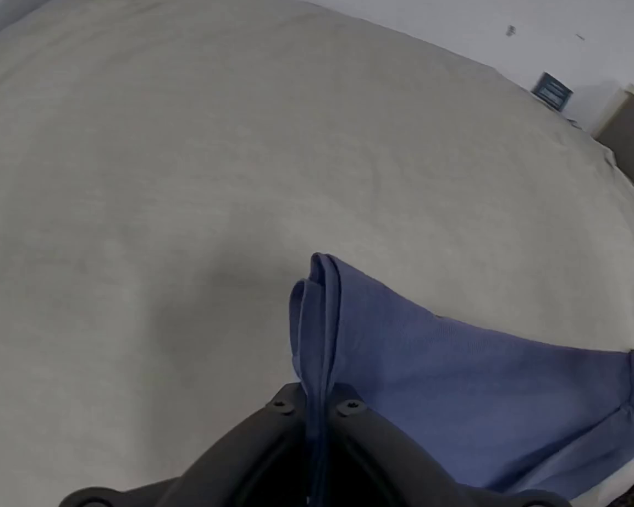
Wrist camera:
> depth from camera for the spot at 185,255
Answer in millimetres. Number only.
225
> Where along the depth axis is the spot at 264,459, counting from the camera? Answer in millimetres. Number only.
67
> How far is the spot at 488,138 to the spot at 306,133? Answer in millimetres. Number only.
353
> camera to the spot at 533,234 distance pls
Answer in millimetres. Number only.
366
> Depth of the spot at 94,321 from the viewer? Answer in millimetres. Number only.
180
> At what distance from the camera does the spot at 480,118 appear? Answer in millimetres. Number only.
525
> checking depth order, the spot at 306,133 or the spot at 488,138 nearer the camera?
spot at 306,133
> Distance from the spot at 480,118 to the spot at 94,321? Answer in millimetres. Number only.
669
